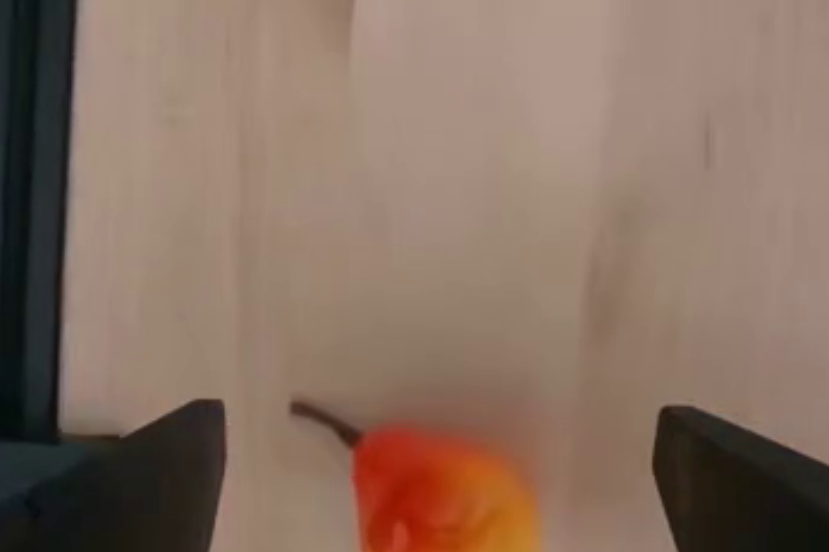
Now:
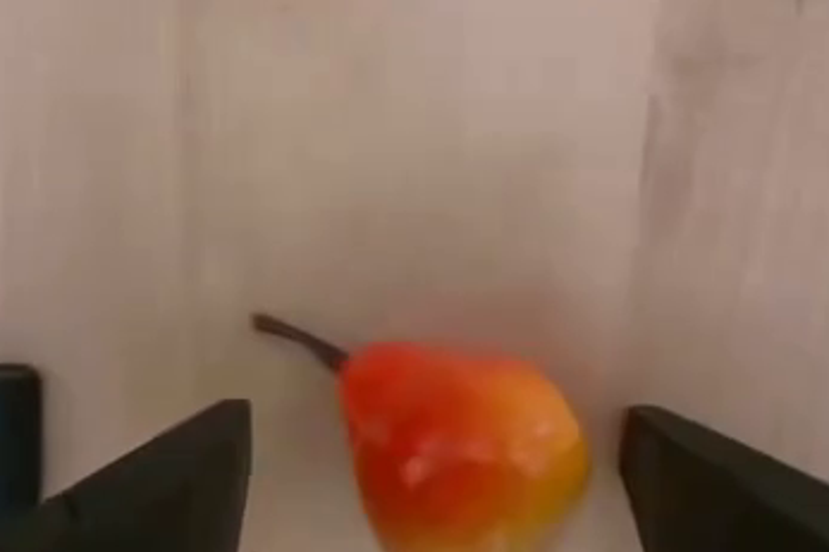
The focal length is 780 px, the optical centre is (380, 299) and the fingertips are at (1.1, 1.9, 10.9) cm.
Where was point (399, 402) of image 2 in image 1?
[398, 470]
